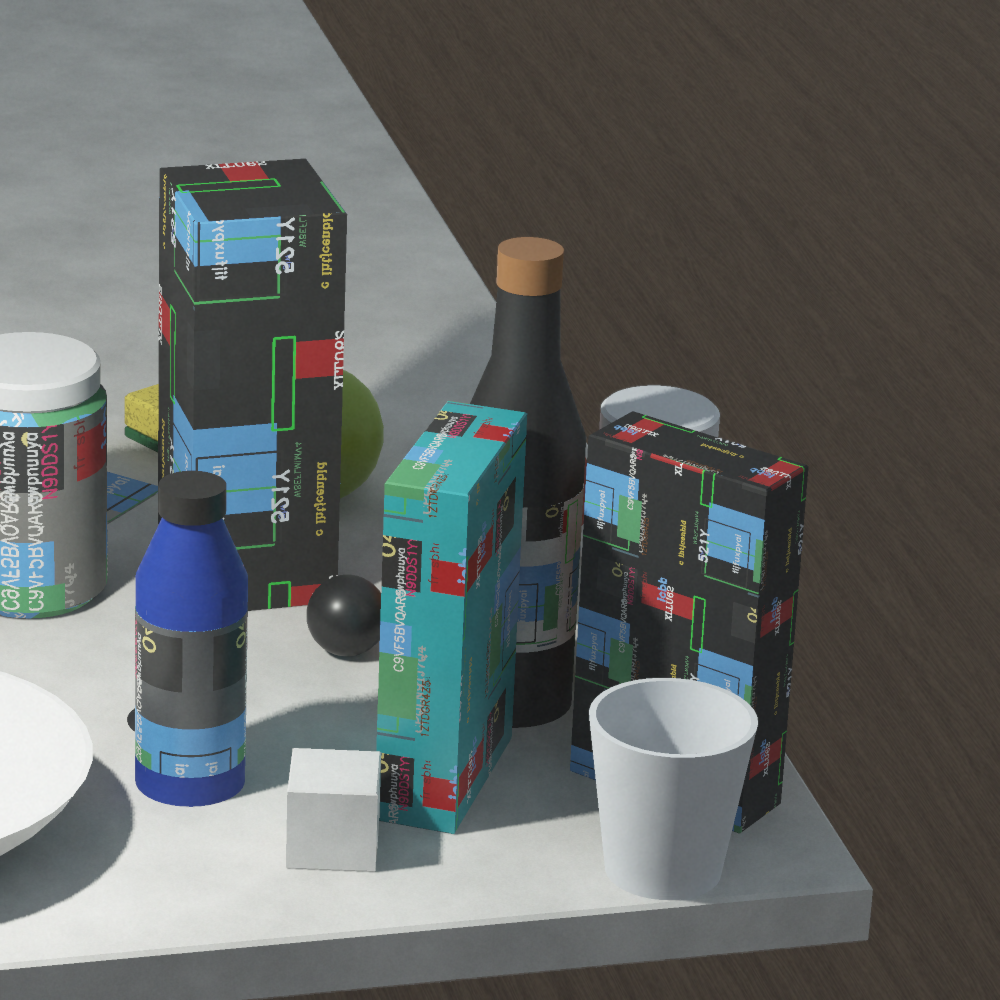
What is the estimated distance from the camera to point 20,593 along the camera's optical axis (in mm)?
1892

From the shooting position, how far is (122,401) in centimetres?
215.3

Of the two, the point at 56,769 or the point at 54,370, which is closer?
the point at 56,769

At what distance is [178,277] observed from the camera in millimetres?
1872

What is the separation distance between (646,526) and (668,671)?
69 mm

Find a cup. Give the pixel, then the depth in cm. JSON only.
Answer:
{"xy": [669, 782], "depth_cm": 164.8}

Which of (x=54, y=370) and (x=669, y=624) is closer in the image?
(x=669, y=624)

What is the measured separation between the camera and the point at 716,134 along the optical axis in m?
4.862

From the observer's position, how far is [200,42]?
2.737 metres

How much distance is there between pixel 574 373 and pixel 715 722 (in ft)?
8.029

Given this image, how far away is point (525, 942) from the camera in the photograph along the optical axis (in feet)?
5.479

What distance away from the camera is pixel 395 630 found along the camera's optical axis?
1.693 m

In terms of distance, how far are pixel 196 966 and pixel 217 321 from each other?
0.356 m

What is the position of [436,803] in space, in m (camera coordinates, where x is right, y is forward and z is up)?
(-0.028, 1.722, -0.136)

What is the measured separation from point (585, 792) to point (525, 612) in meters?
0.091

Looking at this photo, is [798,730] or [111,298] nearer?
[111,298]

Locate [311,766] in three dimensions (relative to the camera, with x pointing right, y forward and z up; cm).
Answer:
(-8.3, 169.7, -11.8)

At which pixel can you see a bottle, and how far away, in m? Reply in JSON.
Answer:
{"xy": [191, 649], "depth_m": 1.707}

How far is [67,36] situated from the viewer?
2737 millimetres
